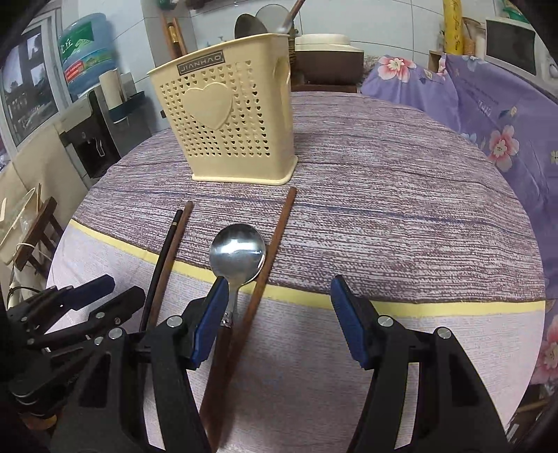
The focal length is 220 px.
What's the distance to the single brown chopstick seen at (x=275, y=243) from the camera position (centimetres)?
17.6 cm
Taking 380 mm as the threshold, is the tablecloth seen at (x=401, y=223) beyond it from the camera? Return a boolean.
false
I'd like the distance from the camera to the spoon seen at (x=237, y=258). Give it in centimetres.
15.4 cm
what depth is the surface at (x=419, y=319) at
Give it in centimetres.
11.4 cm
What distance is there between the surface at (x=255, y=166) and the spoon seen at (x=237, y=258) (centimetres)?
11.1 cm
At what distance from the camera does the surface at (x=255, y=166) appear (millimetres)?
223 mm
